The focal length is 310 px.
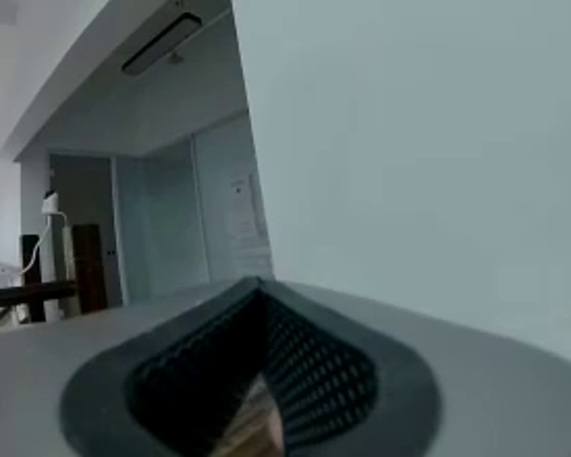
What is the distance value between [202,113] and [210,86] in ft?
1.131

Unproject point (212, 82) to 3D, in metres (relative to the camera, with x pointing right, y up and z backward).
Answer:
(-0.841, 1.647, -3.231)

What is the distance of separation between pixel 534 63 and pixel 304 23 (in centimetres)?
41.8

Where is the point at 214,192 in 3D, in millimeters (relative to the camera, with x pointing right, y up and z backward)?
(-810, 397, -3538)

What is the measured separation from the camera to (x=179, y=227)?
12.949 feet

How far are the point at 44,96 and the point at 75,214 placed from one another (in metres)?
2.417

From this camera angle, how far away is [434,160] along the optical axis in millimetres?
439

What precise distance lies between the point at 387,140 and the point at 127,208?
4.416 m

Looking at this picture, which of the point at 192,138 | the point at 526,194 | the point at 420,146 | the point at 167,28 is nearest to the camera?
the point at 526,194

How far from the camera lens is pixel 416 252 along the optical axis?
0.475 metres

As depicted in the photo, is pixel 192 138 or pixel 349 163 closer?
pixel 349 163

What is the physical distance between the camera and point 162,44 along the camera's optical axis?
239.2 cm

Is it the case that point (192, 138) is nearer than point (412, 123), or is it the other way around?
point (412, 123)

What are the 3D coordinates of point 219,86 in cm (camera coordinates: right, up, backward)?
(-75.4, 157.3, -319.6)

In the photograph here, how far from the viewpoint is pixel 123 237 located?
4122 mm

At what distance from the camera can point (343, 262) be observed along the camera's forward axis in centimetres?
55.0

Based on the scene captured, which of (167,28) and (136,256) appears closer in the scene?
(167,28)

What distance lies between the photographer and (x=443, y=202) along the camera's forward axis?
442mm

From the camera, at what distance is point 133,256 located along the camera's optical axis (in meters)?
4.227

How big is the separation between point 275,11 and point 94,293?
1458mm

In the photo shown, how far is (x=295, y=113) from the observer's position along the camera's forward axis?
0.566 metres

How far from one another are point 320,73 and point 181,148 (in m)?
3.611

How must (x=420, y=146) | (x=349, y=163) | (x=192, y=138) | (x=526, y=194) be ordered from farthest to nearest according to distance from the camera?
(x=192, y=138)
(x=349, y=163)
(x=420, y=146)
(x=526, y=194)
